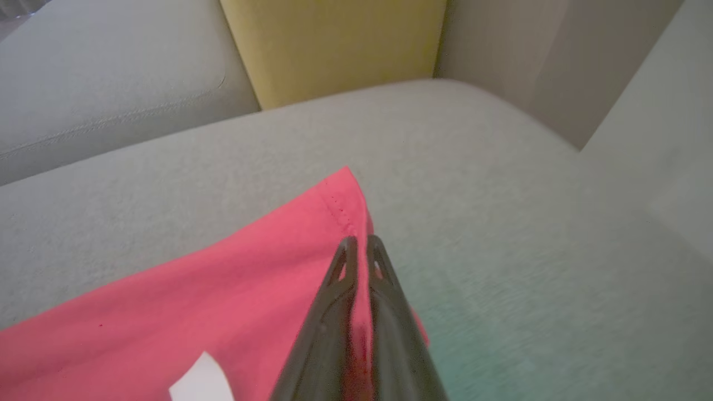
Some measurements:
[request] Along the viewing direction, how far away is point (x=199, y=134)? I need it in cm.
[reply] about 28.4 centimetres
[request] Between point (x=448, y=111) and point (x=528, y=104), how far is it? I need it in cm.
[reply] about 15.6 centimetres
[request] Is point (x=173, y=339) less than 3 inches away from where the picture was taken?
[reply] no
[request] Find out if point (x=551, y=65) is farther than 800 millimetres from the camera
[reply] no
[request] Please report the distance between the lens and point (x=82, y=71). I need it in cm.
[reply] about 41.4 centimetres
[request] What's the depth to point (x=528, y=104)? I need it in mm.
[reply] about 370 millimetres
